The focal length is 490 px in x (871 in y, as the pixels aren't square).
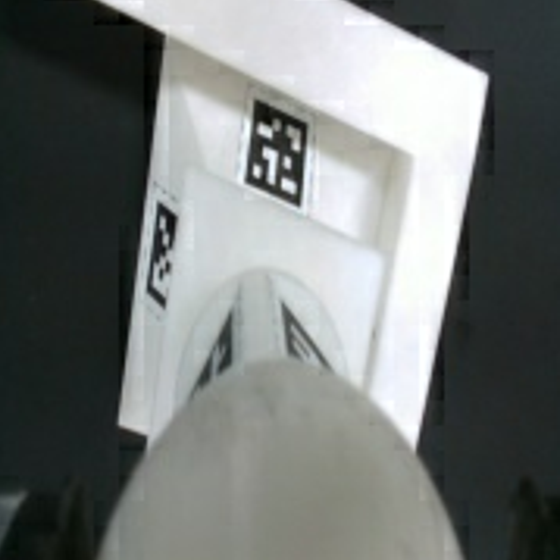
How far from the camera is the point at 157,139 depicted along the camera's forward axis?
0.577 feet

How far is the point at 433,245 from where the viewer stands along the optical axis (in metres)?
0.17

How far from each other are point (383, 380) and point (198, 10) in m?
0.10

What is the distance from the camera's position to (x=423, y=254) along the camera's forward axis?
0.562 feet

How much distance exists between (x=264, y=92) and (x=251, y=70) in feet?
0.06

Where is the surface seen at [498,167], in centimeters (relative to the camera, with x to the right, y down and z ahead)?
(8.8, -2.5, 20.0)

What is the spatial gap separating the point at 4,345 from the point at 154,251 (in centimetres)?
6.6

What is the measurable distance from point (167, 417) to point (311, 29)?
80 mm

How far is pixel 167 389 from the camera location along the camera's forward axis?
13.6cm

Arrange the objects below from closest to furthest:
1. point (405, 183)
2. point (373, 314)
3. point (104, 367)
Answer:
point (373, 314) < point (405, 183) < point (104, 367)

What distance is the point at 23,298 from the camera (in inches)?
7.47

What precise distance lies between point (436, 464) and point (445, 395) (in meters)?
0.02

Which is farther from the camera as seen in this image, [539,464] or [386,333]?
[539,464]

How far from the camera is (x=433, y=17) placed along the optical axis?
0.620ft

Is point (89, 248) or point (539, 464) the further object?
point (539, 464)

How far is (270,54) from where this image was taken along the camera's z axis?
157mm

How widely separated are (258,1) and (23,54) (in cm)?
8.9

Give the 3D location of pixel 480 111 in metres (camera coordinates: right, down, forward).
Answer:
(0.067, -0.032, 0.166)

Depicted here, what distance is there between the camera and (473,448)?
218mm

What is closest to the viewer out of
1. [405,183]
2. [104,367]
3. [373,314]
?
[373,314]

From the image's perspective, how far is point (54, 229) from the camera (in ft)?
0.61

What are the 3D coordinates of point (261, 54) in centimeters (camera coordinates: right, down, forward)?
(-0.6, -4.0, 15.6)

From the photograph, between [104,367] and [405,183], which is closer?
[405,183]
